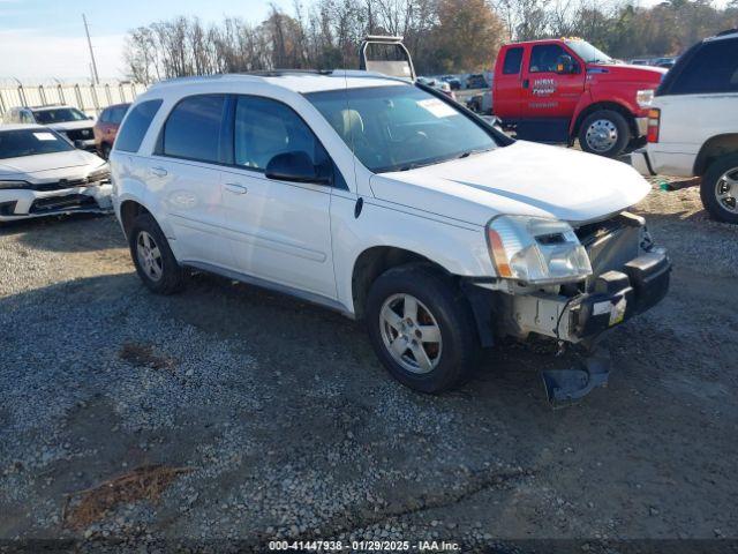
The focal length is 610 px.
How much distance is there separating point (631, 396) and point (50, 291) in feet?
18.1

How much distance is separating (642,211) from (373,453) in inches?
237

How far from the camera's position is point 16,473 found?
3258 millimetres

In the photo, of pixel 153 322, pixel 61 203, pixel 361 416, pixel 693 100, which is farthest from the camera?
pixel 61 203

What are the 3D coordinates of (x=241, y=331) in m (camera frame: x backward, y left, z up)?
(-4.89, 1.03, -0.44)

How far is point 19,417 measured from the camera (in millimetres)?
3801

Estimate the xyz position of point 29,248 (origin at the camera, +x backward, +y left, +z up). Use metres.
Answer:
(-8.08, 4.51, 0.38)

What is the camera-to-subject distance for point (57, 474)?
322 centimetres

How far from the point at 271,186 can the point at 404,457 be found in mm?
2067

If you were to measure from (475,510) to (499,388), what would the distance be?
3.66ft

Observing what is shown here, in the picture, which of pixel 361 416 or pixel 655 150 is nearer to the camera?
pixel 361 416

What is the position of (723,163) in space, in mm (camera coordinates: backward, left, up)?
(-6566, -3830, 1227)

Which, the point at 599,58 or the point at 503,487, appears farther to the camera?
the point at 599,58

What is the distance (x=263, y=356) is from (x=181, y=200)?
5.15 ft

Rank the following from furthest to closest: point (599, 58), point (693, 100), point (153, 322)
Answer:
point (599, 58), point (693, 100), point (153, 322)

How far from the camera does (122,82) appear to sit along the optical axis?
47312 millimetres

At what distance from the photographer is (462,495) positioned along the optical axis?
287cm

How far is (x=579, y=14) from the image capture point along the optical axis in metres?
52.8

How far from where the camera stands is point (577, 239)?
126 inches

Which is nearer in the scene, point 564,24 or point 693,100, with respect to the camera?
point 693,100

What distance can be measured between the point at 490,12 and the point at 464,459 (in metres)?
57.1

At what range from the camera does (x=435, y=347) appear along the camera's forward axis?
3.62m

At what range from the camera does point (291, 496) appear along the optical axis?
2920 millimetres
